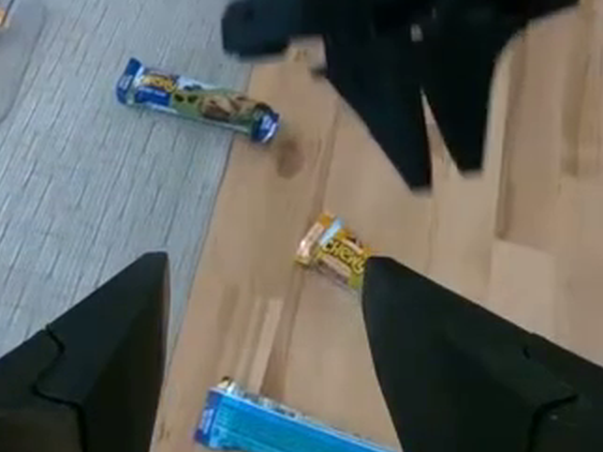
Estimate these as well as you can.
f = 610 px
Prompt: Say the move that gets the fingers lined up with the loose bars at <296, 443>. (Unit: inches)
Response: right by 1.3, down by 8.3

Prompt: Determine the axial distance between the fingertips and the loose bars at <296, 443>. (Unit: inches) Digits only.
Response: 7.3

